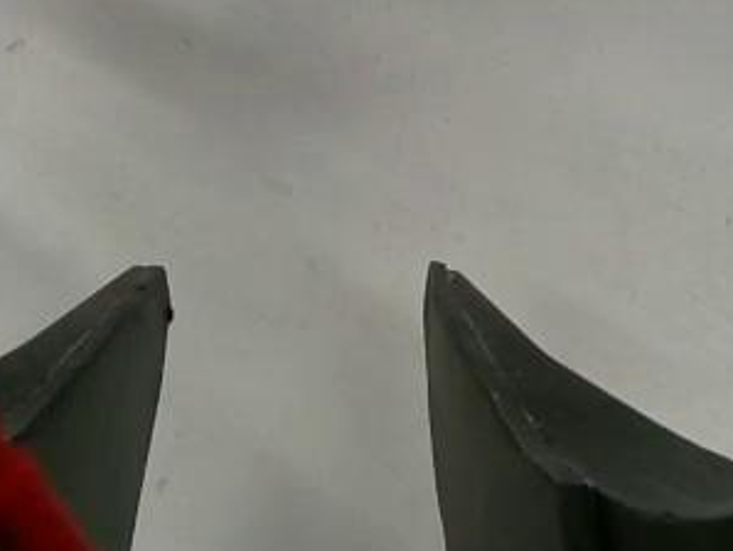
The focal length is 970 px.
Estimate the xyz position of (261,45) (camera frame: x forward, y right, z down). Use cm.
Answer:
(26.6, -2.9, -6.5)

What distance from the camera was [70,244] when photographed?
259 millimetres

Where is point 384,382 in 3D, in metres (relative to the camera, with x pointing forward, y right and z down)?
(0.226, 0.004, 0.024)

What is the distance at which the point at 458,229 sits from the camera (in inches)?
9.22

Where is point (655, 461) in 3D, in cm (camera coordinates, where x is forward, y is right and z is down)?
(7.9, 2.3, 1.5)

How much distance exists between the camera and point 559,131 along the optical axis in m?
0.24

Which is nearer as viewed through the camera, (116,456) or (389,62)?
(116,456)

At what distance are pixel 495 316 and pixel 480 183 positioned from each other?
0.12 meters

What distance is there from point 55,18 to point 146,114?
0.05 metres

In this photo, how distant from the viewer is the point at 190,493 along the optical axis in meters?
0.23

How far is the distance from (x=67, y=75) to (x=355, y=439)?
141 mm

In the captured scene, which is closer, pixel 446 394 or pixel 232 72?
pixel 446 394

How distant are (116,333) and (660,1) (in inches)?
7.14

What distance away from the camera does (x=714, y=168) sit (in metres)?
0.23

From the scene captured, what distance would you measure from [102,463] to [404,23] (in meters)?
0.18

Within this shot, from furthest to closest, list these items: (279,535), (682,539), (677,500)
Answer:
(279,535) → (677,500) → (682,539)

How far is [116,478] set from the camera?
0.12 m

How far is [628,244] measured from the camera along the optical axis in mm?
224

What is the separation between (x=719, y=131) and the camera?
0.745ft

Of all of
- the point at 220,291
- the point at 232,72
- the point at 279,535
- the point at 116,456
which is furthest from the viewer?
the point at 232,72

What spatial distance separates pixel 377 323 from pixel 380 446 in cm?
2.9

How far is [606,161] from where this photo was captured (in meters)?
0.23

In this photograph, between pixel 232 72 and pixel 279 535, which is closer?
pixel 279 535
